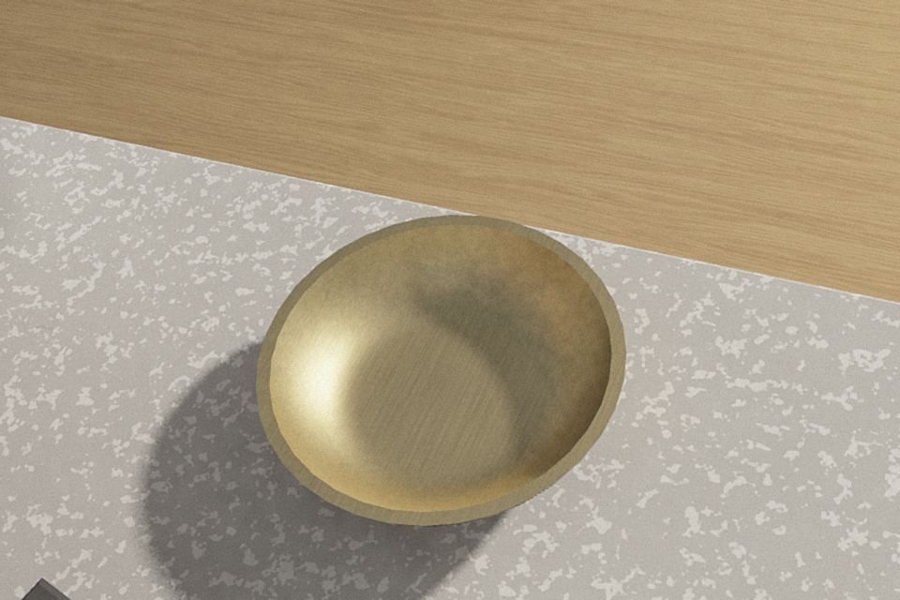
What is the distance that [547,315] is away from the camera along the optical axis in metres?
0.290

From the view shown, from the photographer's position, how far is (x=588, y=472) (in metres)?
0.274

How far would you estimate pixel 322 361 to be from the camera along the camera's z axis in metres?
0.290

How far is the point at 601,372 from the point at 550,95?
124.7 cm

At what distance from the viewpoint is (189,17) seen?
1662mm

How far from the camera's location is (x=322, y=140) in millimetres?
1495

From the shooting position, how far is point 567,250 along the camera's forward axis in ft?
0.937

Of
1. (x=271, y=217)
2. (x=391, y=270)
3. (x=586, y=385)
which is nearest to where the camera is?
(x=586, y=385)

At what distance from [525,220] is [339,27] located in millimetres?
406

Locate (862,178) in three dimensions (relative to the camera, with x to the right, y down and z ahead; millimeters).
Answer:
(431, -127, 1353)

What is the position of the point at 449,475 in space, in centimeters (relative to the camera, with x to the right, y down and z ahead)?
(0.0, 3.7, 27.3)

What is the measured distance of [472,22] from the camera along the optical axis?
1583mm

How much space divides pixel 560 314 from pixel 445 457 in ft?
0.136

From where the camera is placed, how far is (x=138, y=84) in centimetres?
159.7

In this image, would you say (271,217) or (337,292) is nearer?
(337,292)

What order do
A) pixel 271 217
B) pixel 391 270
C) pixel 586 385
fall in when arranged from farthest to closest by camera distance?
1. pixel 271 217
2. pixel 391 270
3. pixel 586 385

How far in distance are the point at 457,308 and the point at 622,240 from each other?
1066 mm

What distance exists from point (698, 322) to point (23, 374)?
0.160 metres

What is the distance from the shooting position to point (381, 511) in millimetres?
253

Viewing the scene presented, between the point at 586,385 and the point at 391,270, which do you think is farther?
the point at 391,270

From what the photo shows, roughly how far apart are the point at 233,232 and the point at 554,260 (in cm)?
8.9

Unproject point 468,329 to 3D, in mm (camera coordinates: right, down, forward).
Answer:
(4, 7, 295)
